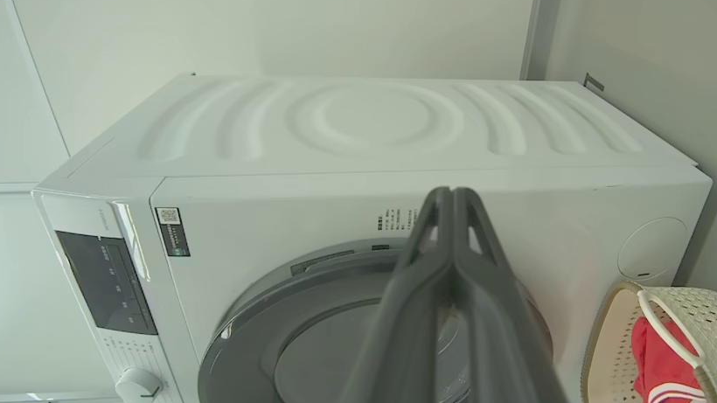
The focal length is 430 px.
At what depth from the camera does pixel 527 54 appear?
96.8 cm

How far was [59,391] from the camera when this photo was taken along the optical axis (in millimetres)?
1428

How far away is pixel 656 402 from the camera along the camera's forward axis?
45.5cm

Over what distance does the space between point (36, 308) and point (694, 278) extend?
152.2cm

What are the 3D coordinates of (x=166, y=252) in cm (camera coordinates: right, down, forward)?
(-21.5, 5.8, 53.4)

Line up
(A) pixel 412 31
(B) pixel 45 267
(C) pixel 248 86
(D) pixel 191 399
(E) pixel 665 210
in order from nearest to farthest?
(E) pixel 665 210 → (D) pixel 191 399 → (C) pixel 248 86 → (A) pixel 412 31 → (B) pixel 45 267

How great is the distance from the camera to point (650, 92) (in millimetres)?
622

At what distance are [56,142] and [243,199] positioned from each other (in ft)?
2.60

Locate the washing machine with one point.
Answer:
(368, 135)

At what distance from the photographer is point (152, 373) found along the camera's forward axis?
0.66 meters

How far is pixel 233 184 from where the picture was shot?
519 mm

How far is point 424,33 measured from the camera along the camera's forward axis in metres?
0.94

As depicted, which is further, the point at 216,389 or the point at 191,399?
the point at 191,399

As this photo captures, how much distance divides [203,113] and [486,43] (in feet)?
2.06

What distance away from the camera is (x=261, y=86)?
776mm

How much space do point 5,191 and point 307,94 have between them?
0.83 m

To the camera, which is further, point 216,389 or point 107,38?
point 107,38

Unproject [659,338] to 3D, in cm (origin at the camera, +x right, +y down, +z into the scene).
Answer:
(34.6, 16.1, 44.2)
